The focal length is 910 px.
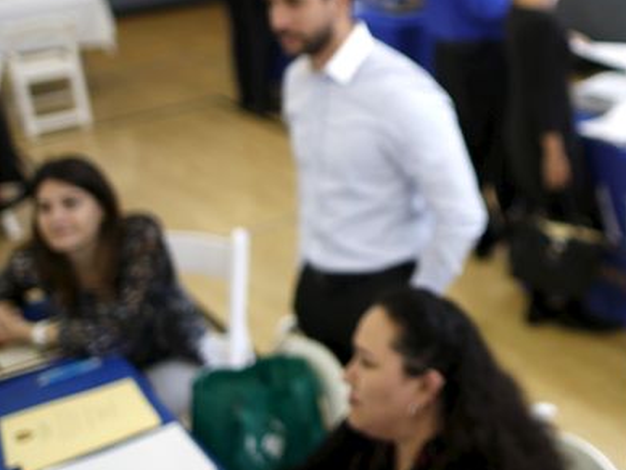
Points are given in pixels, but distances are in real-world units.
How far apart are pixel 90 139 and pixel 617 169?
4.25 m

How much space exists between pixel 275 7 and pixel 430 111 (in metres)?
0.47

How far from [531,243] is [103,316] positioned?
183 cm

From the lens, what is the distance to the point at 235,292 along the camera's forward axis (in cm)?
275

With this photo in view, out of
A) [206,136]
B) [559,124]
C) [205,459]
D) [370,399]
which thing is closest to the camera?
[370,399]

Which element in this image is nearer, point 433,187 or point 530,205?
point 433,187

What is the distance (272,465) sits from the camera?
229cm

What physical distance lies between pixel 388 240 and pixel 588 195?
1568 millimetres

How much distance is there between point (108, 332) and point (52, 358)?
16cm

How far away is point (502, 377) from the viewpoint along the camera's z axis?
1.70 meters

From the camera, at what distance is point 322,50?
2.27 meters

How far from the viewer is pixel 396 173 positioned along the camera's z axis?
231 cm

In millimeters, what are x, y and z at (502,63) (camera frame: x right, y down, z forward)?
(914, -826, 4315)

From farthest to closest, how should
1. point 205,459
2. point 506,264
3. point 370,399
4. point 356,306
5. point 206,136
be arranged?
point 206,136 > point 506,264 > point 356,306 > point 205,459 > point 370,399

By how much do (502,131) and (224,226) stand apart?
5.45 ft

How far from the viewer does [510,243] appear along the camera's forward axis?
3778mm

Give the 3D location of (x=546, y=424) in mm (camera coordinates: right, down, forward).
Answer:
(450, 365, 1717)

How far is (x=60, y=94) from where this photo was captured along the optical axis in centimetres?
760

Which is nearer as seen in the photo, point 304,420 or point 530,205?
point 304,420

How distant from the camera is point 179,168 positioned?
6012 mm

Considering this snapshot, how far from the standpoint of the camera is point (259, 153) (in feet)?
20.2

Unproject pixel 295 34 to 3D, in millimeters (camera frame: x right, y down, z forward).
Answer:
(-41, -495, 2269)

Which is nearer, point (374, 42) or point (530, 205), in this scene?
point (374, 42)
